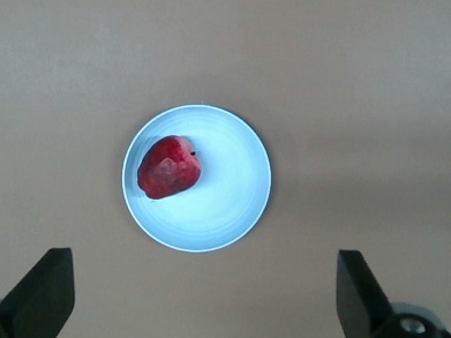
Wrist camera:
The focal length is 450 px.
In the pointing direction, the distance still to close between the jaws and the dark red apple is 380 mm.
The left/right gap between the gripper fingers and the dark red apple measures 69 mm to the left.
